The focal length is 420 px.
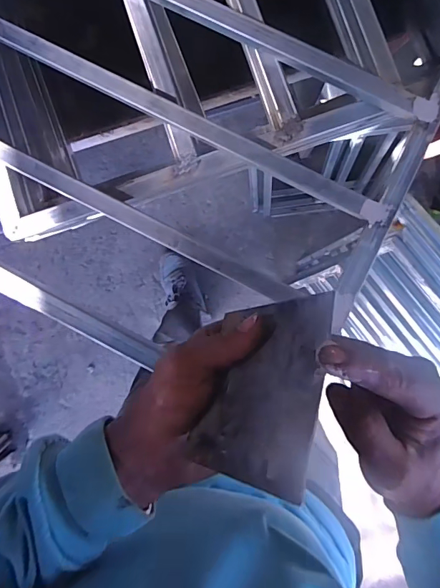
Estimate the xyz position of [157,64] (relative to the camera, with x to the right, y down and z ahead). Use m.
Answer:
(-0.067, -0.246, 0.409)

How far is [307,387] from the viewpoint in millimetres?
262

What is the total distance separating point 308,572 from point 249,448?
16.8cm

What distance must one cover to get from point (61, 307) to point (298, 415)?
27.3 centimetres

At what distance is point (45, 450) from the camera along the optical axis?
0.33 meters

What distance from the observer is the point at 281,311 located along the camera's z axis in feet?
1.00

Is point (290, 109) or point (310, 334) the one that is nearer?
point (310, 334)

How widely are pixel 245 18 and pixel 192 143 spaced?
0.14 meters

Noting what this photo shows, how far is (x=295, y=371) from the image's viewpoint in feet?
0.90

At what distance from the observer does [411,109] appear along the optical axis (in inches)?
15.00

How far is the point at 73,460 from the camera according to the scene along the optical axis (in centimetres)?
31.6

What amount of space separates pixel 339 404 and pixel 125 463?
0.15 meters

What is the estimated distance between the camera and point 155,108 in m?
0.40

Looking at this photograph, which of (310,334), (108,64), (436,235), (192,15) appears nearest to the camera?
(310,334)

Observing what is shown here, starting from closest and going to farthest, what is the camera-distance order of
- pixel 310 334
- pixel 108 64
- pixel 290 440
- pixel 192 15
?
pixel 290 440 < pixel 310 334 < pixel 192 15 < pixel 108 64

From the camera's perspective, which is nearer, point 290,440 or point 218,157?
point 290,440

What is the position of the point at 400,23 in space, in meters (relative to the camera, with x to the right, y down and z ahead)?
(0.258, -0.387, 0.529)

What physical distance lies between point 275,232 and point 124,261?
49.6 centimetres

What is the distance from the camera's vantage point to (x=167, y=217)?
4.457 ft

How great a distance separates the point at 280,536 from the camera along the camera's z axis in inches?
15.52

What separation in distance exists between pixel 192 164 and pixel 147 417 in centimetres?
24.6

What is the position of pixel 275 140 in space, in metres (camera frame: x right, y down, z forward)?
(0.058, -0.163, 0.413)

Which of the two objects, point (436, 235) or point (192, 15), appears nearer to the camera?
point (192, 15)
